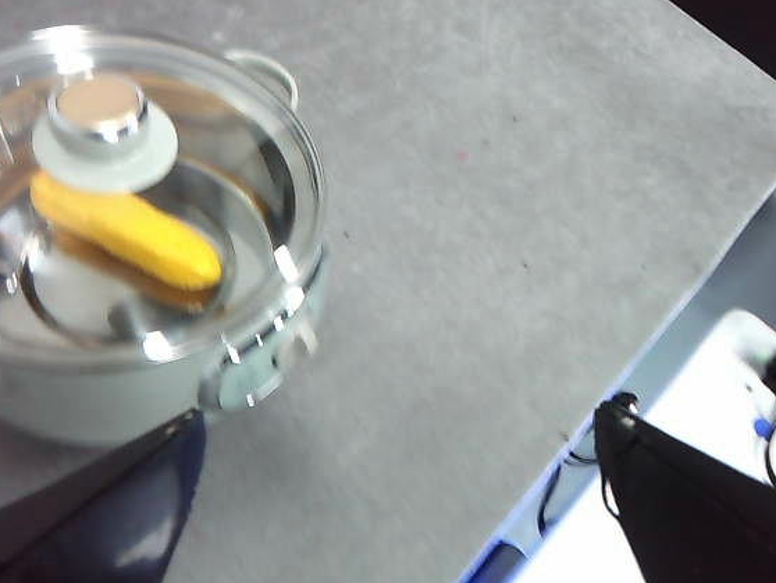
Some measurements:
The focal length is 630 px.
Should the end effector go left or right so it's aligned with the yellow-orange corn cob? Left.
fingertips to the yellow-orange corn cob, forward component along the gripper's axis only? 28.1 cm.
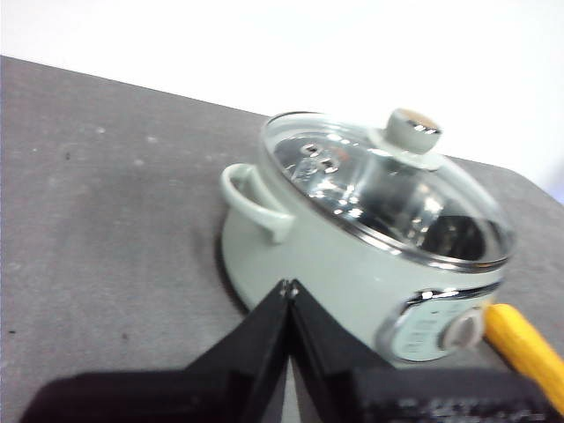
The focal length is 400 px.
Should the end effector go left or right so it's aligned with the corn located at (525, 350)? Right.
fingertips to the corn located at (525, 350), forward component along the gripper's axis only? 22.1 cm.
